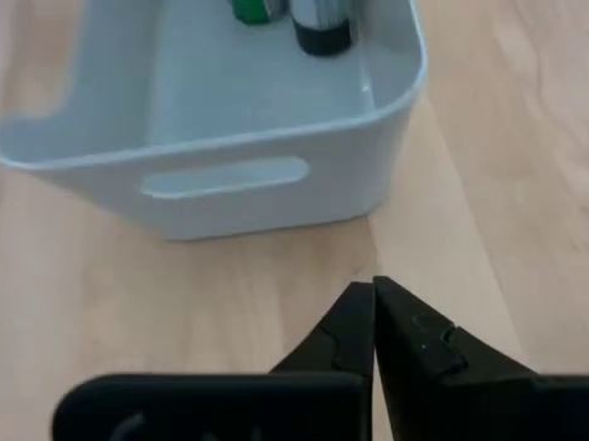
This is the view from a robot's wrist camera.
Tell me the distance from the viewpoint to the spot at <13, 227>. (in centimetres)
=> It's roughly 22.3 cm from the lens.
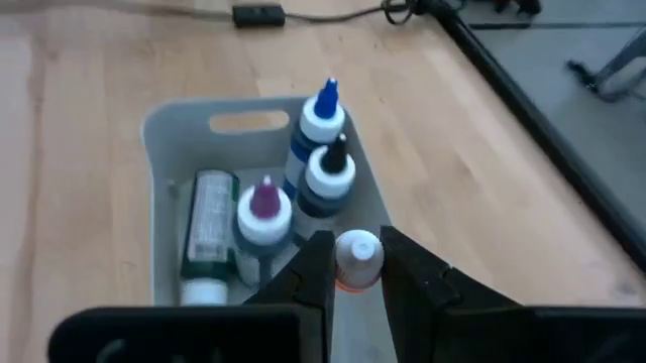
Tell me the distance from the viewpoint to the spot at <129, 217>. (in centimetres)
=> It's roughly 24.5 cm from the lens.
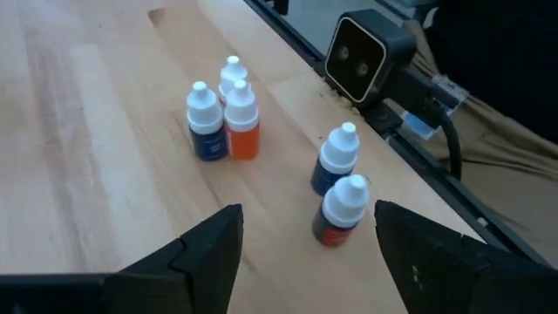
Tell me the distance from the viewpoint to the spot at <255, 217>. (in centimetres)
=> It's roughly 14.6 cm from the lens.
